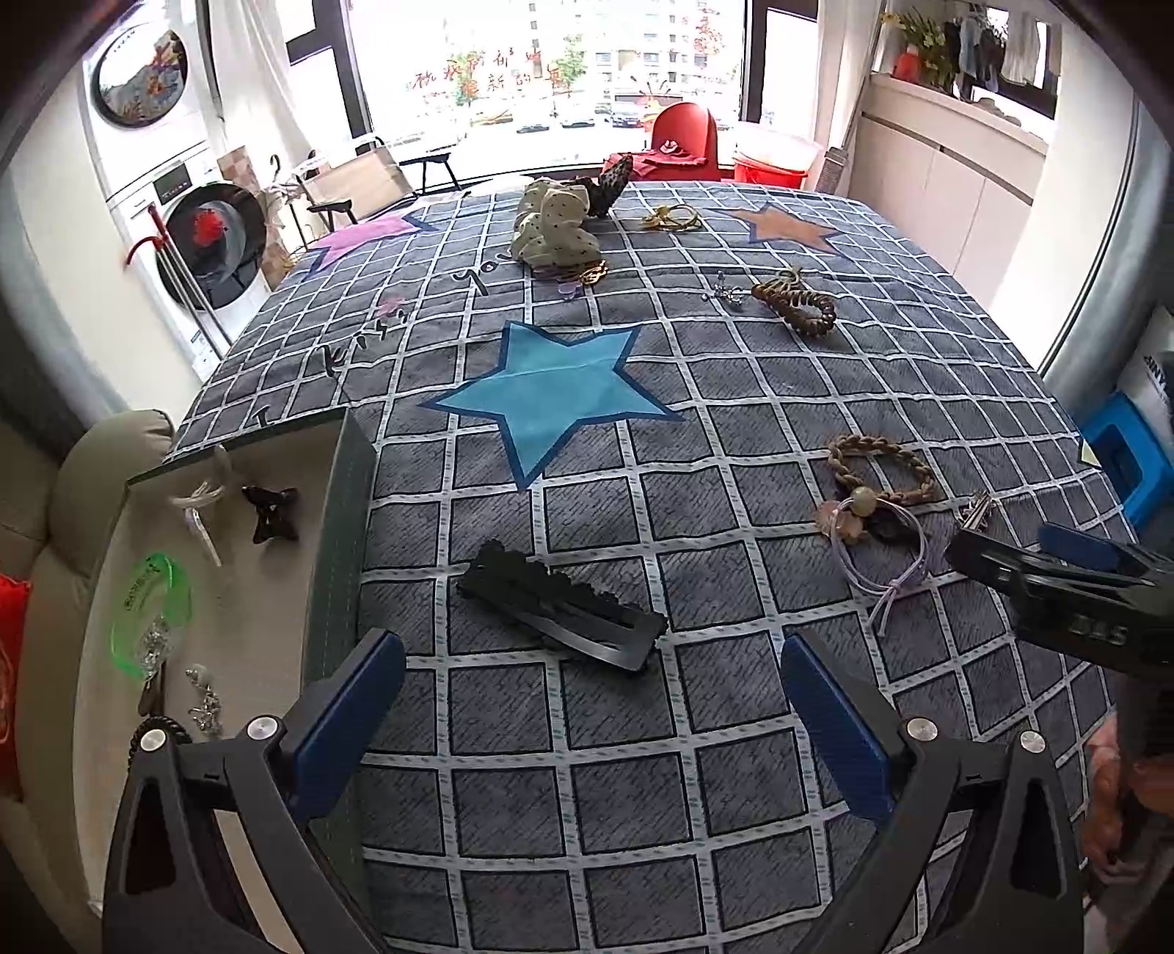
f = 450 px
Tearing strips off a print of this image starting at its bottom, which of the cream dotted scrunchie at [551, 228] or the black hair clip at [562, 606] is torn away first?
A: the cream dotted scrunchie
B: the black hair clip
B
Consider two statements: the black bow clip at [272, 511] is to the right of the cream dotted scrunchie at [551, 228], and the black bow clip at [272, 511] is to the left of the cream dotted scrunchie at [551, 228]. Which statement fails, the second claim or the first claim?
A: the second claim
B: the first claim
B
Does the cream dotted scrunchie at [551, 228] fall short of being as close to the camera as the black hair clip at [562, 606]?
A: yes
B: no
A
